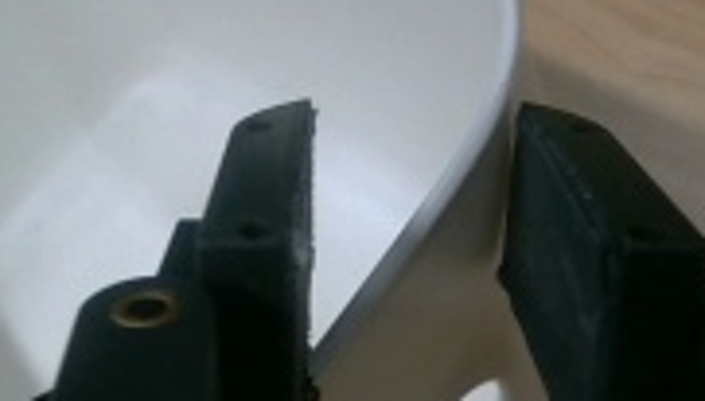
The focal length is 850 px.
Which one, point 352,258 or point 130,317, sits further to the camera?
point 352,258

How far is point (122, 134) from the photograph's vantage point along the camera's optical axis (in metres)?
0.298

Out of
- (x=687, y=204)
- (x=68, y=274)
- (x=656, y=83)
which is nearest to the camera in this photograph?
(x=687, y=204)

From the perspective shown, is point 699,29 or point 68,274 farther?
point 68,274

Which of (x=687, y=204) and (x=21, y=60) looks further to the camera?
(x=21, y=60)

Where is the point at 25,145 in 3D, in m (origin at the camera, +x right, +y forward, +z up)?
(-0.121, 0.308, 0.020)

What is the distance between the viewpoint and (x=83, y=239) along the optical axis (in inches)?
11.60

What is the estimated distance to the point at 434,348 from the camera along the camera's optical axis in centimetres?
10.1

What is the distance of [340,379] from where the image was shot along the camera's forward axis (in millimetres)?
87

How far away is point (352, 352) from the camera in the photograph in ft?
0.287

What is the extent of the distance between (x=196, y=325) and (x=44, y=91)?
26.0 cm

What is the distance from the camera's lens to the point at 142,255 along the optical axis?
11.04 inches

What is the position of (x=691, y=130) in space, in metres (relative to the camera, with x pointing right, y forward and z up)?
(0.099, 0.250, 0.021)

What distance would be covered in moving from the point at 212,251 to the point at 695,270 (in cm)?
4.1

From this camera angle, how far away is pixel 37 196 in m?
0.310

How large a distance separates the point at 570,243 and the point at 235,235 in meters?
0.032

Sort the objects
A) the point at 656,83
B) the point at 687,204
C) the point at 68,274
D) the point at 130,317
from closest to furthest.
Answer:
1. the point at 130,317
2. the point at 687,204
3. the point at 656,83
4. the point at 68,274

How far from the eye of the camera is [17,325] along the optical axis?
0.289 m

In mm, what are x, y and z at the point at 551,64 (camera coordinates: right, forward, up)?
(66, 283, 46)

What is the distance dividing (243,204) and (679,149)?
201 millimetres

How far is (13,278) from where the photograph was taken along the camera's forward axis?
29.9 cm
